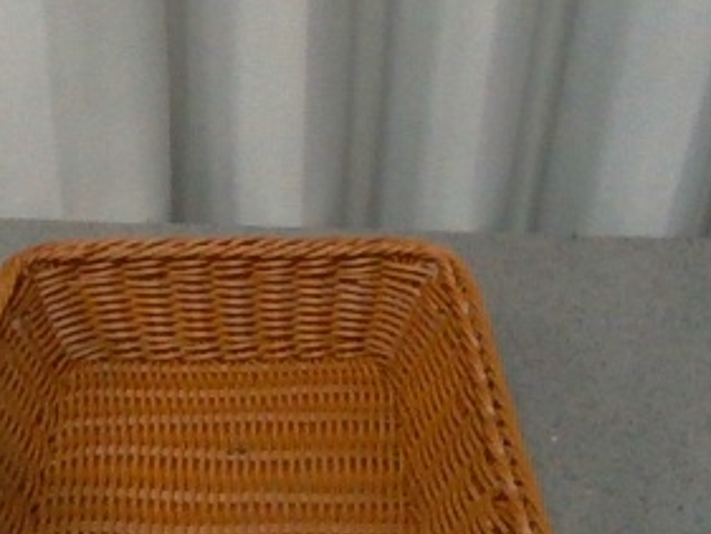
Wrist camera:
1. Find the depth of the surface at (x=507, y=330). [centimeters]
About 61 cm.
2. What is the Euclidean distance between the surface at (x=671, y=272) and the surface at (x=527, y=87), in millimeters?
About 153 mm.
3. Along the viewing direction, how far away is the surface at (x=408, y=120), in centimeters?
About 69 cm.
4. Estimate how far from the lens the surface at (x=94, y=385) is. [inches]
About 20 in.
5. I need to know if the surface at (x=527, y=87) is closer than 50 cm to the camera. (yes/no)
No.
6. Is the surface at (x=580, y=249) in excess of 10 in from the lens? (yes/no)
Yes.
